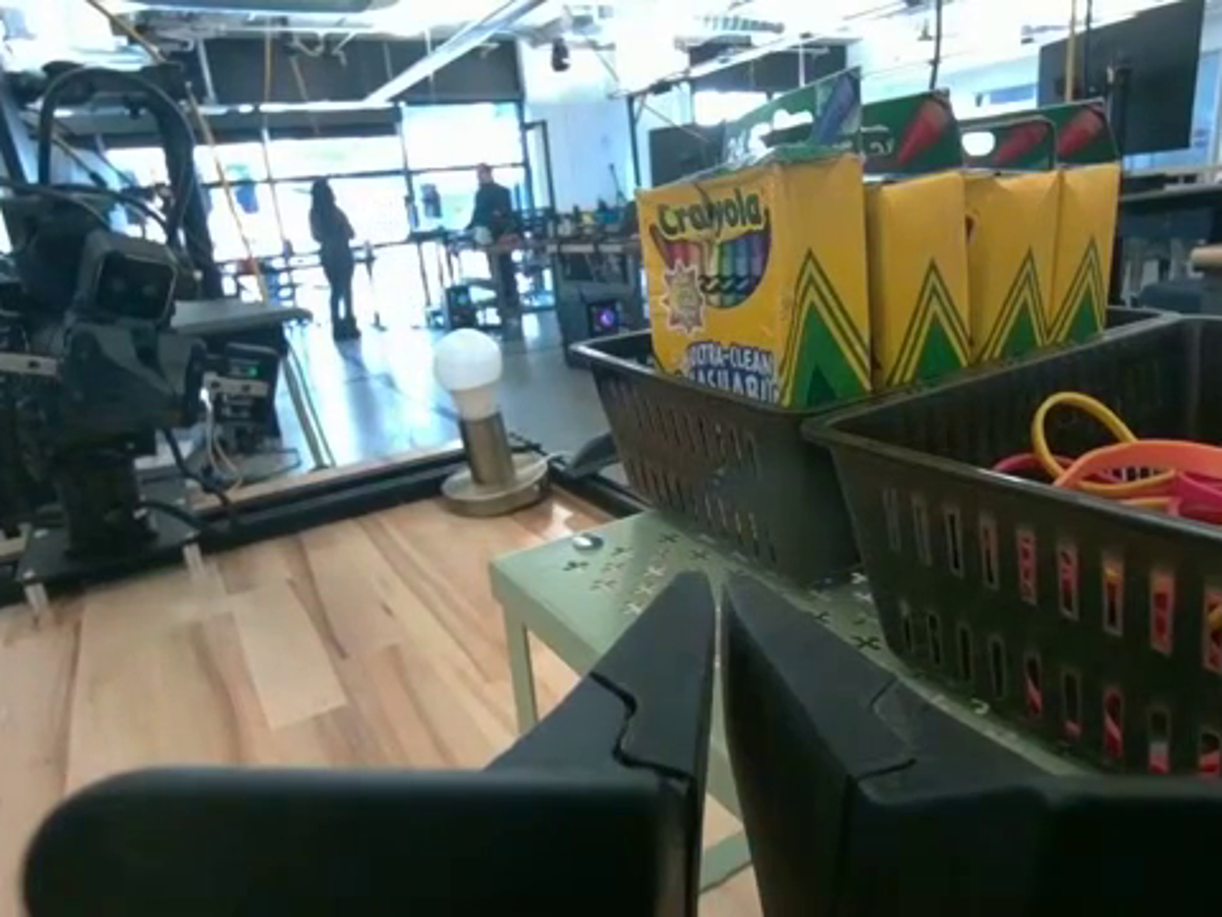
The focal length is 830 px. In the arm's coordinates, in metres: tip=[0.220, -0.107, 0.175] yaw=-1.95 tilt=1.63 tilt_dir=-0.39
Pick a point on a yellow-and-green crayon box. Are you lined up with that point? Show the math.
Yellow-and-green crayon box: pixel (752, 227)
Spot straight below the gripper: below the picture
Error right in the picture ≈ 0.019 m
Error up in the picture ≈ 0.110 m
Picture right, in the arm's axes = (cos(yaw), sin(yaw)) = (cos(-1.95), sin(-1.95)) = (-0.370, -0.929)
Picture up, in the arm's axes = (-sin(yaw), cos(yaw)) = (0.929, -0.370)
Move = error right * picture right + error up * picture up = 0.019 * (-0.370, -0.929) + 0.110 * (0.929, -0.370) = (0.095, -0.058) m
New position = tip + move = (0.220, -0.107) + (0.095, -0.058) = (0.315, -0.165) m
Distance to move = sqrt(0.095^2 + (-0.058)^2) = 0.111 m
Lined up (within 0.02 m)? 0.111 >= 0.02, so no
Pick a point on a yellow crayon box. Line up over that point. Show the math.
Yellow crayon box: pixel (1006, 199)
Spot straight below the gripper: below the picture
Error right in the picture ≈ 0.088 m
Error up in the picture ≈ 0.125 m
Picture right, in the arm's axes = (cos(yaw), sin(yaw)) = (cos(-1.95), sin(-1.95)) = (-0.370, -0.929)
Picture up, in the arm's axes = (-sin(yaw), cos(yaw)) = (0.929, -0.370)
Move = error right * picture right + error up * picture up = 0.088 * (-0.370, -0.929) + 0.125 * (0.929, -0.370) = (0.084, -0.128) m
New position = tip + move = (0.220, -0.107) + (0.084, -0.128) = (0.304, -0.235) m
Distance to move = sqrt(0.084^2 + (-0.128)^2) = 0.153 m
Lined up already (within 0.02 m)? 0.153 >= 0.02, so no
